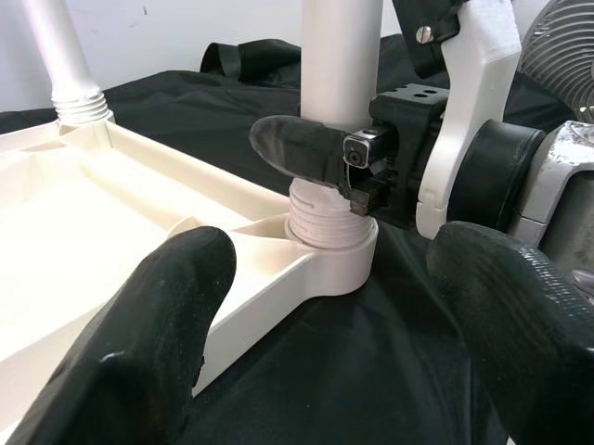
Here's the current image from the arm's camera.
What's the camera's distance to the point at (200, 162)? 11.6 inches
Is the point at (181, 402) less than 4.4 inches out from the lens? yes
Of the point at (402, 107) and the point at (295, 321), which has the smaller depth? the point at (402, 107)
